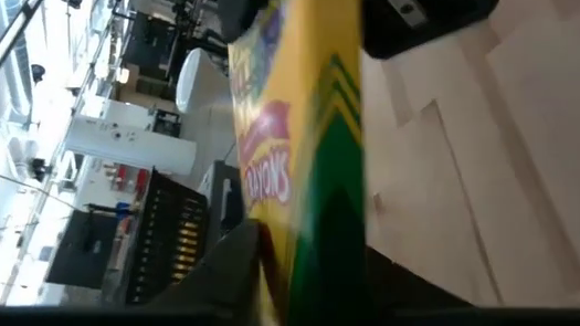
1. depth from camera for the crayon box near (310, 155)
A rough figure will do.
Close to 61 mm.
2. What's the end-effector-frame vertical offset between the gripper's line and the crayon box near (310, 155)? A rough figure will do.
Jog 37 mm up.
